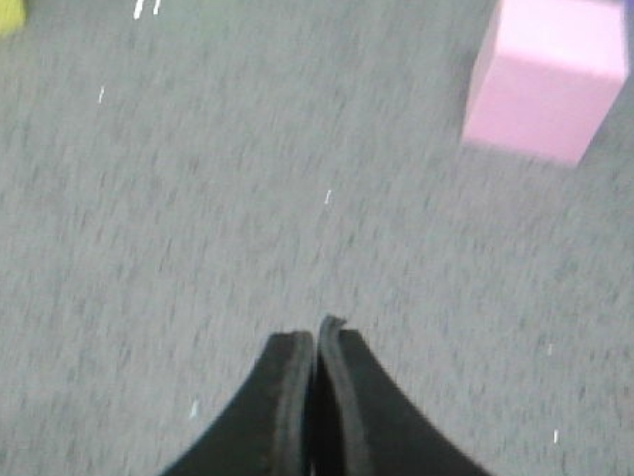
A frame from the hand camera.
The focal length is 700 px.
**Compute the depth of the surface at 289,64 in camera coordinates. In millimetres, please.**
403

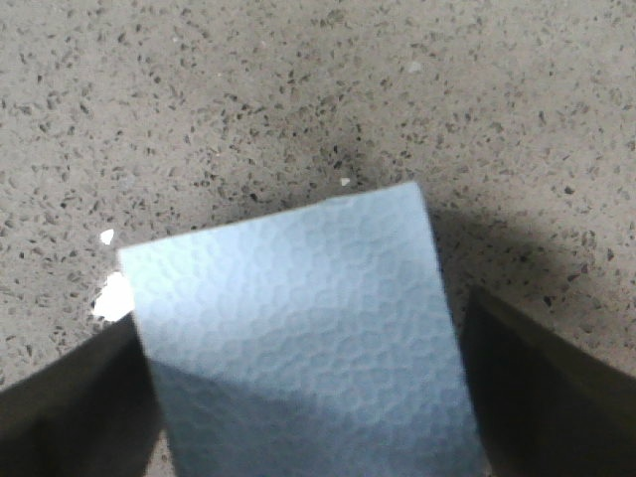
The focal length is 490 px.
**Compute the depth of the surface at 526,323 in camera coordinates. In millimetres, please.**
91

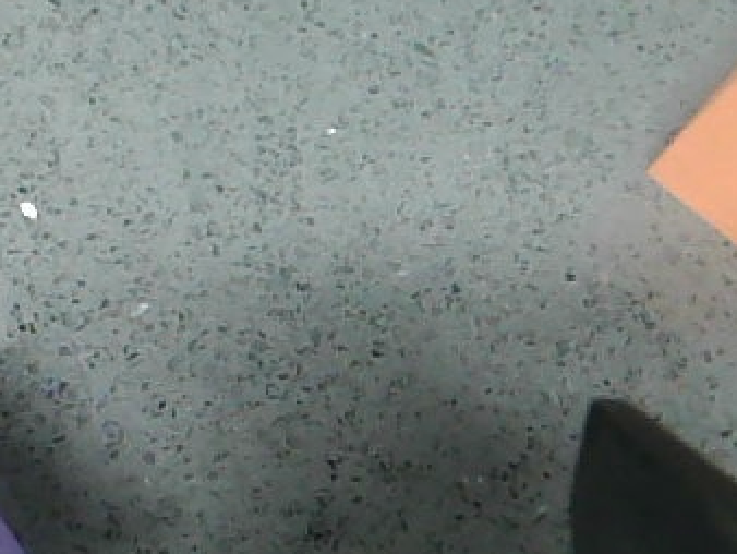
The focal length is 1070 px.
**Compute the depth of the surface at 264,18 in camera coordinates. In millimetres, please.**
298

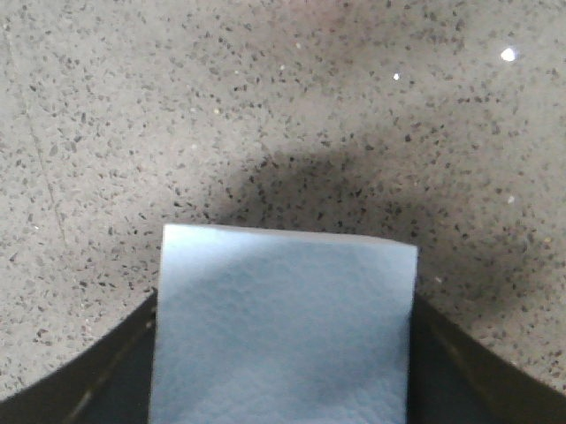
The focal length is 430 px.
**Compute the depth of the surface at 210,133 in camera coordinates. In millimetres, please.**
165

